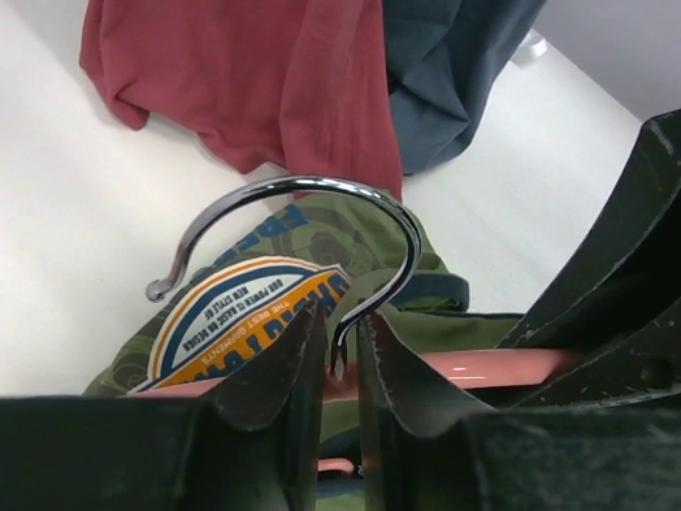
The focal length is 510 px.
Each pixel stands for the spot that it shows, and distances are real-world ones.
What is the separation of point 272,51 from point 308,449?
36.1 centimetres

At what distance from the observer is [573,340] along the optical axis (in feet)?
0.539

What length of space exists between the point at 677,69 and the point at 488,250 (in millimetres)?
331

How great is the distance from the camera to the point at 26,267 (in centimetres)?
38.4

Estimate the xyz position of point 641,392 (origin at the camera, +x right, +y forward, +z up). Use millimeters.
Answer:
(79, 133, -36)

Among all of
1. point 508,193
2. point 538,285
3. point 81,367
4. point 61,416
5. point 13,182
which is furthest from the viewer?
point 508,193

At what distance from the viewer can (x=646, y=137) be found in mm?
128

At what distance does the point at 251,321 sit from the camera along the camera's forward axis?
1.142 ft

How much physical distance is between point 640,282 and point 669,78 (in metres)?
0.565

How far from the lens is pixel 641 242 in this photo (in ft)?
0.436

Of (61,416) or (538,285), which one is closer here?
(61,416)

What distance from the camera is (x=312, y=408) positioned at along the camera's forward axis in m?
0.111

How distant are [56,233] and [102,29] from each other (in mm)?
166

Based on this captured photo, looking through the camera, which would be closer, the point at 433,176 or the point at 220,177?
the point at 220,177

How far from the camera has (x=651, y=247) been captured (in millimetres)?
133

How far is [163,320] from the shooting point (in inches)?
13.46

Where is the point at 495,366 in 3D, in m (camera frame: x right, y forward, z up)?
(0.047, 0.156, -0.034)

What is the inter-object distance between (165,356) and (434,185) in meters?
0.291

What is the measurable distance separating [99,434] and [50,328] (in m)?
0.395

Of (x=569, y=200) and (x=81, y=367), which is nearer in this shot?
(x=81, y=367)

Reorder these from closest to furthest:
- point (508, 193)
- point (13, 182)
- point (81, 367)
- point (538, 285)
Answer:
point (81, 367), point (13, 182), point (538, 285), point (508, 193)

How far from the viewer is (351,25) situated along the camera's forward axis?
1.120 ft

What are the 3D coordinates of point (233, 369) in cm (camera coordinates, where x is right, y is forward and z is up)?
(-7.2, 34.0, -7.6)
